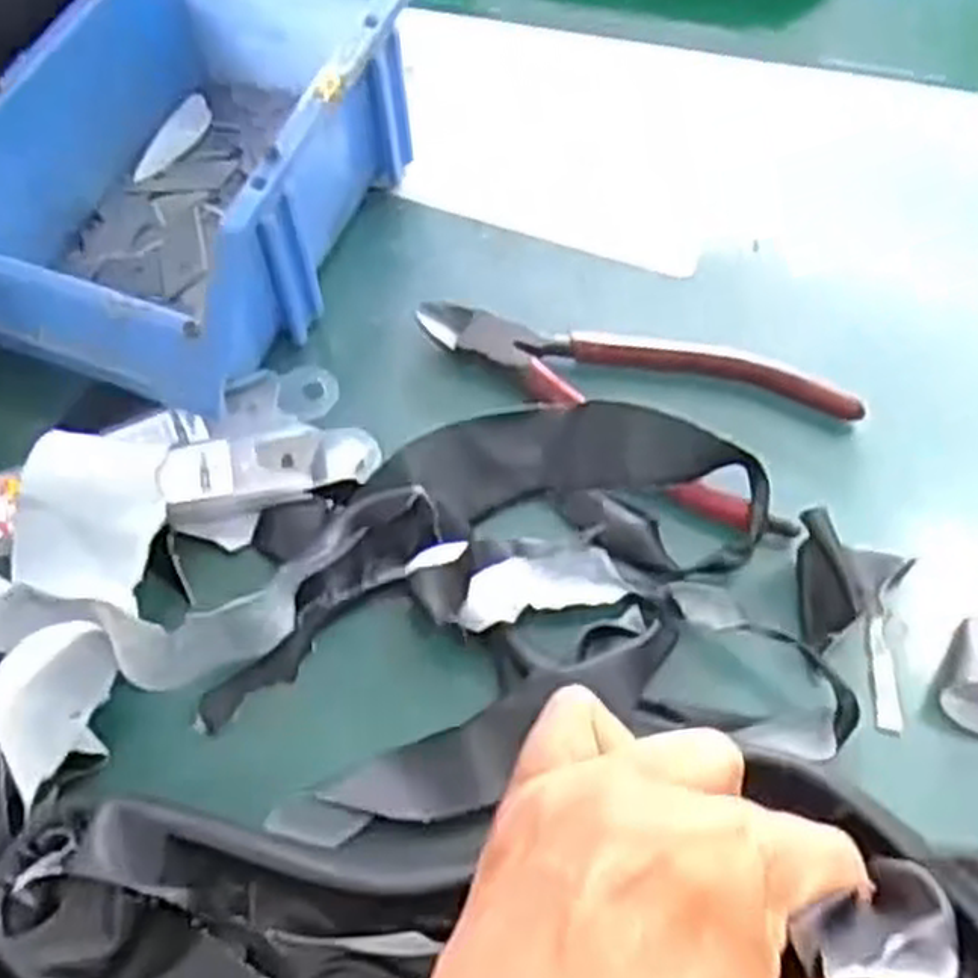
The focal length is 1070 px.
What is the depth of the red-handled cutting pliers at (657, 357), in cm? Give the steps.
Opposite edges: (416, 311), (865, 414)
Real size across the line of sight ≈ 16.5 cm
Size in the image = √((865 - 416)² + (414 - 311)²) = 461 px
Depth = focal length × real size / size in the image = 1070 × 16.5 / 461 = 38.3 cm
